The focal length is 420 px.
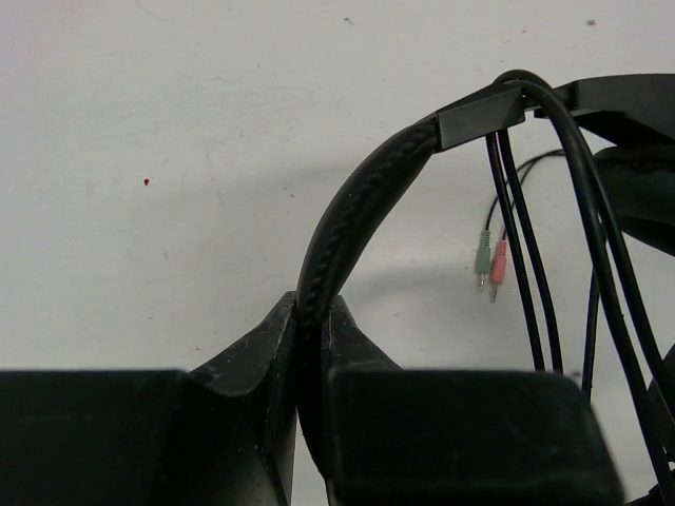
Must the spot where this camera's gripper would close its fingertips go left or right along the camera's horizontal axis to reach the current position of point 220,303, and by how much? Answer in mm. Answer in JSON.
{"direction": "left", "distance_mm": 81}

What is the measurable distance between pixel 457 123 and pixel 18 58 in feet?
1.512

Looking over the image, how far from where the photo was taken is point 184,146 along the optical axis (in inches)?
14.12

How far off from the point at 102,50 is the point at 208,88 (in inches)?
4.53

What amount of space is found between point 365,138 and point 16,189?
0.313 meters

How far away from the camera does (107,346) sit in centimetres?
33.1

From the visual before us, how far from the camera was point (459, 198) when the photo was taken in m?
0.329

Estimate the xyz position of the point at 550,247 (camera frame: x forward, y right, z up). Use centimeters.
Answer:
(31.6, 16.9, 0.7)

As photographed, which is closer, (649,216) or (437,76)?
(649,216)

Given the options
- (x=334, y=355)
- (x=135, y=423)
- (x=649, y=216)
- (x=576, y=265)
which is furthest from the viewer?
(x=576, y=265)

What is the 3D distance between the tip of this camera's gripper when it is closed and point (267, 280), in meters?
0.186

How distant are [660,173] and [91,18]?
1.547 ft

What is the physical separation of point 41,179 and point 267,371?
387 millimetres

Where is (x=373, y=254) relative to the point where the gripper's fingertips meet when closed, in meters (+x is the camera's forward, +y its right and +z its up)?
(0.177, 0.040, 0.019)

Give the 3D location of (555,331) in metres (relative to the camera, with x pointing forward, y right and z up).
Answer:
(0.302, 0.166, -0.055)

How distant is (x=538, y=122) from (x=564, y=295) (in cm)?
14.1

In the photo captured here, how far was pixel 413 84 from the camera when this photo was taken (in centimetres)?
35.1

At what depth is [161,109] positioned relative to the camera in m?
0.367

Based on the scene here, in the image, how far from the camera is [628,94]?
0.364 feet

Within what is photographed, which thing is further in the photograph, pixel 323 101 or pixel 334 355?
pixel 323 101

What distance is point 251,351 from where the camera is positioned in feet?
0.305

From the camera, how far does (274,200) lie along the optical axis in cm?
34.2

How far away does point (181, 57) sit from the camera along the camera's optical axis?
37.5 centimetres

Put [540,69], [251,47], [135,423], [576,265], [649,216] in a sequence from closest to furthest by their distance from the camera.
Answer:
[135,423] < [649,216] < [576,265] < [540,69] < [251,47]

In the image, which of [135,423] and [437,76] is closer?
[135,423]

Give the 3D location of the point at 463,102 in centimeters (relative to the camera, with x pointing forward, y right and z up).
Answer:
(11.1, 3.6, 4.2)

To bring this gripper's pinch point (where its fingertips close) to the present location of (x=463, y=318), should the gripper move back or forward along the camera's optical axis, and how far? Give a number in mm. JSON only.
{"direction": "forward", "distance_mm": 162}
